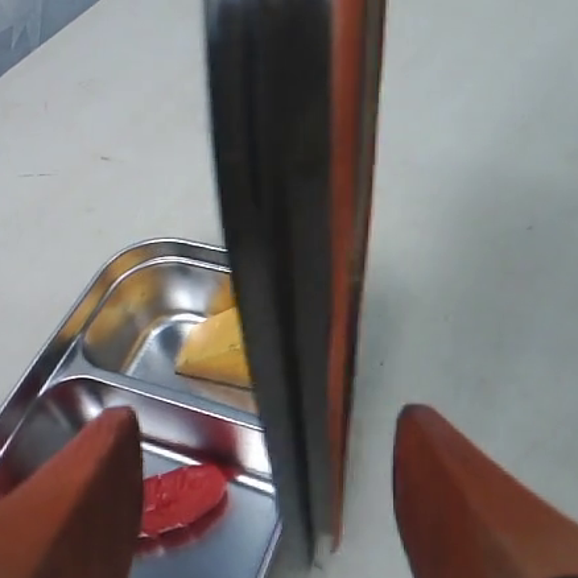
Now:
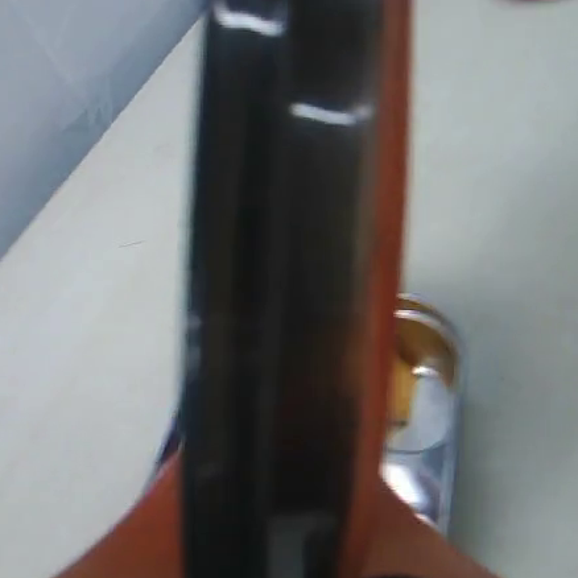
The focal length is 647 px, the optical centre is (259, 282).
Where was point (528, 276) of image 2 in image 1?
[427, 271]
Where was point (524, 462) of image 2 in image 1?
[394, 443]
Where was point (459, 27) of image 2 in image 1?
[404, 26]
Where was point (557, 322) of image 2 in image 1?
[446, 318]
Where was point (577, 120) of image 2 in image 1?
[495, 135]
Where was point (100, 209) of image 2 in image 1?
[9, 133]
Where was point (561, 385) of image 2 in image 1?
[440, 376]
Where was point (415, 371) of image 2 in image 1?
hidden
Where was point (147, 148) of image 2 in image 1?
[70, 81]
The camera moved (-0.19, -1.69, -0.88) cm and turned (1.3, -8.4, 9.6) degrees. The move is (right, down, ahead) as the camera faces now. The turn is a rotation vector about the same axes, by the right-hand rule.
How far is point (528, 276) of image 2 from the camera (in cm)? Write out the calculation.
In image 1: (427, 271)
Lens distortion: small
Corrected for the turn = (427, 271) rotated by (-1.3, 8.4, -9.6) degrees = (529, 248)
Disparity in y = 248 - 276 = -28 px
Pixels from centre = 248 - 282 = -34 px
Depth = (focal length * move down - pixels from centre * move ahead) / disparity = (647 * (-1.69) - (-34) * (-0.88)) / (-28) = (-1093.43 - 29.92) / (-28) = -1123.35 / (-28) = 40.1 cm
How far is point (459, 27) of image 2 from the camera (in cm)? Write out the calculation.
In image 1: (404, 26)
Lens distortion: small
Corrected for the turn = (404, 26) rotated by (-1.3, 8.4, -9.6) degrees = (459, 4)
Disparity in y = 4 - 27 = -23 px
Pixels from centre = 4 - 282 = -278 px
Depth = (focal length * move down - pixels from centre * move ahead) / disparity = (647 * (-1.69) - (-278) * (-0.88)) / (-23) = (-1093.43 - 244.64) / (-23) = -1338.07 / (-23) = 58.2 cm
